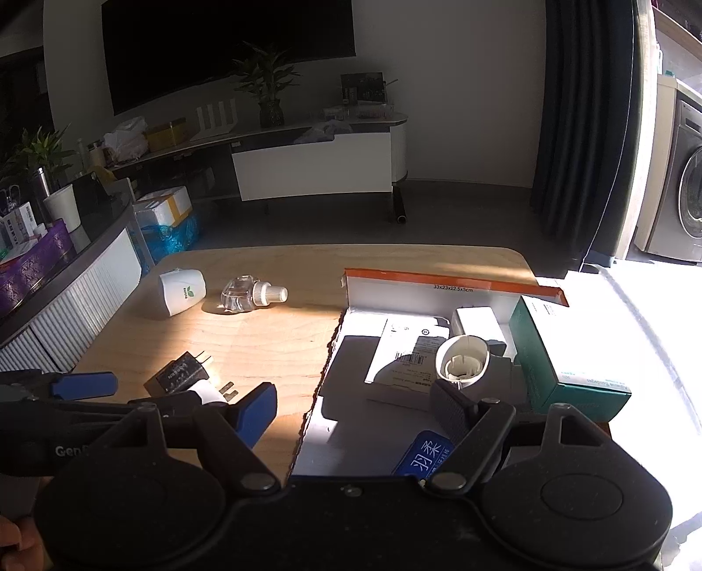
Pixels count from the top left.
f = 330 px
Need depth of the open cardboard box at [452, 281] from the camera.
Estimated at 31.1 centimetres.
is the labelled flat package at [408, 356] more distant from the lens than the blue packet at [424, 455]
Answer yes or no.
Yes
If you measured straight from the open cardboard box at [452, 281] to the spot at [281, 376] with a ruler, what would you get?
That's roughly 18.7 centimetres.
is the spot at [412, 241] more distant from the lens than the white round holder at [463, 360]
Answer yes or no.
Yes
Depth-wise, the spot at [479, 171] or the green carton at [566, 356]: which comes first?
The green carton at [566, 356], it seems.
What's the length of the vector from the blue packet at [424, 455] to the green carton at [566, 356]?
Approximately 11.1 centimetres.
